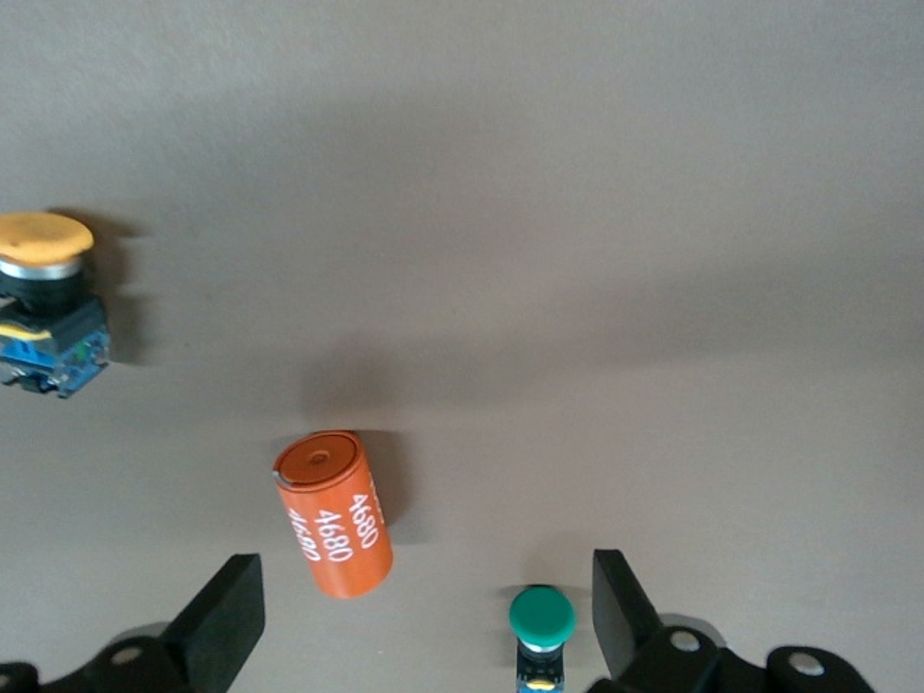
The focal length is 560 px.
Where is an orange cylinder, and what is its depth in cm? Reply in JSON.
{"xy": [322, 475], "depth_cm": 27.0}
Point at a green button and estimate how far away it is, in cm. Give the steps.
Pixel: (543, 620)
Edge pixels: (510, 617), (575, 617)
Size in the image = 575 − 510 = 65 px
True size ≈ 3.8 cm
Distance from the camera = focal length × true size / size in the image = 560 × 3.8 / 65 = 32.7 cm
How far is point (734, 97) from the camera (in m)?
0.21
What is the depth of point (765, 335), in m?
0.25
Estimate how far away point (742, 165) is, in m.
0.22
